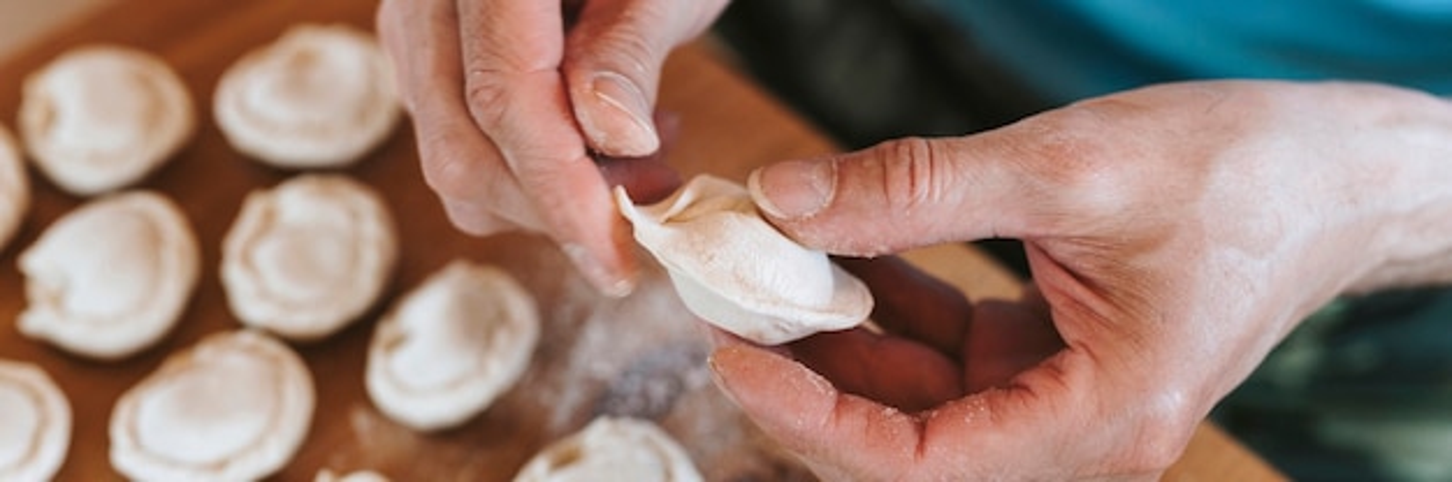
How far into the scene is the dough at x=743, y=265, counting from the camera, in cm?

around 46.5 cm

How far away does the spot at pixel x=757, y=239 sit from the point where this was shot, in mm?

around 465 mm

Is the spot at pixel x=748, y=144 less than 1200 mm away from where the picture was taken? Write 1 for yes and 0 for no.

1

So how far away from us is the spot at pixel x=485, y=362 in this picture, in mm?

around 568 mm

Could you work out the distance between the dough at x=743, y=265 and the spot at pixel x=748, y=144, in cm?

around 15.1 cm

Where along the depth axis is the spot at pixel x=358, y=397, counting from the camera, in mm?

around 578 mm

